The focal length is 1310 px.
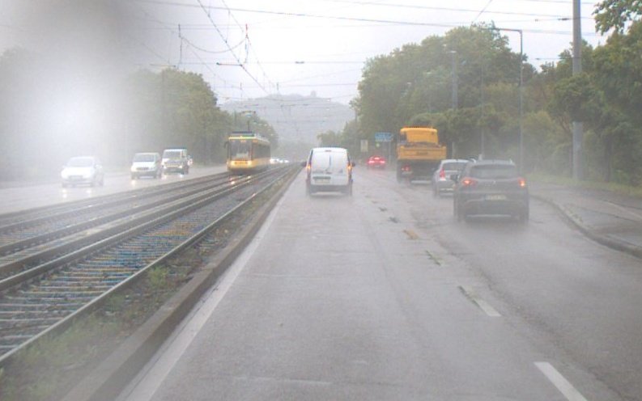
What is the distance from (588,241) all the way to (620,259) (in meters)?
4.86

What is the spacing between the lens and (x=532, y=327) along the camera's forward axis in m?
12.7

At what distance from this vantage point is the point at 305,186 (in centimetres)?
4790

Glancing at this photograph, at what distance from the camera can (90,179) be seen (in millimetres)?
73404

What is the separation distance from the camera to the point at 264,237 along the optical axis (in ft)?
90.8

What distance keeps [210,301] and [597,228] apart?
16194 mm

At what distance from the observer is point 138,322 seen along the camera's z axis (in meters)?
13.4

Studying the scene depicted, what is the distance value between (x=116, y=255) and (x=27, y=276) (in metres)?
4.62

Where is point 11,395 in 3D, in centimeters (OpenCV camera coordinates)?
(-214, 129, 924)

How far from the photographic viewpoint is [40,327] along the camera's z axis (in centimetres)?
1362

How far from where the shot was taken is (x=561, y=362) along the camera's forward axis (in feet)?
33.8

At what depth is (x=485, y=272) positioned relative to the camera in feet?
63.9

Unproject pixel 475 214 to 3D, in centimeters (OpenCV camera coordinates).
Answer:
(358, 31, 3016)

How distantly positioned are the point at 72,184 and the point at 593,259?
5444cm

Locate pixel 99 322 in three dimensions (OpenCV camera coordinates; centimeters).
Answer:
(-219, 116, 1315)

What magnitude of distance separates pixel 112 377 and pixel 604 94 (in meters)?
38.1

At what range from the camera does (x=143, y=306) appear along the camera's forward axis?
15.4 meters
